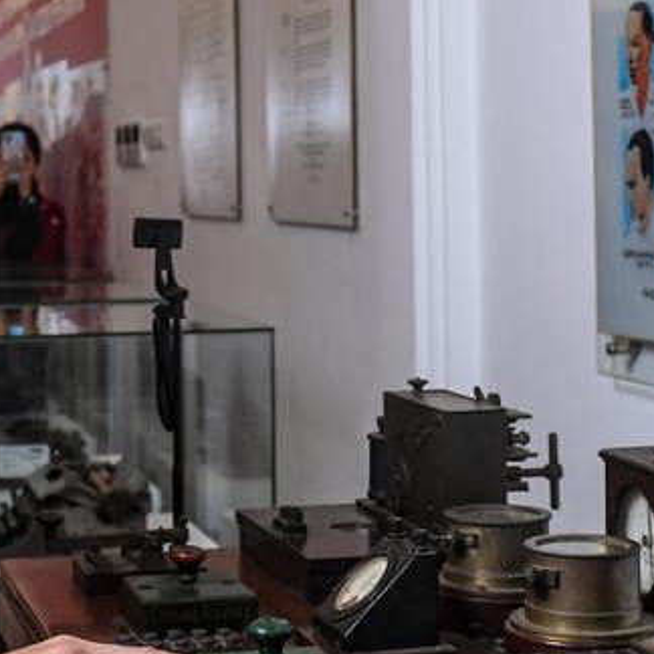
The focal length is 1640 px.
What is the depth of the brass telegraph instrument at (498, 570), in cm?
176.4
